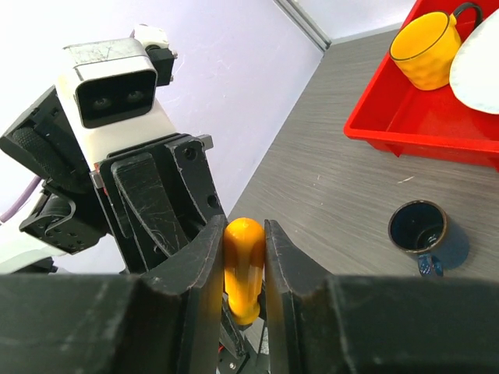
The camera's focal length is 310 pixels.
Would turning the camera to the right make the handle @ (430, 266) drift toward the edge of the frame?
No.
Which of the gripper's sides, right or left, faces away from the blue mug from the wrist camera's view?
Left.
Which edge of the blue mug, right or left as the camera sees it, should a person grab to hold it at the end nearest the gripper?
Left.
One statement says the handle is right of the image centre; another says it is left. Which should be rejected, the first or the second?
The second.
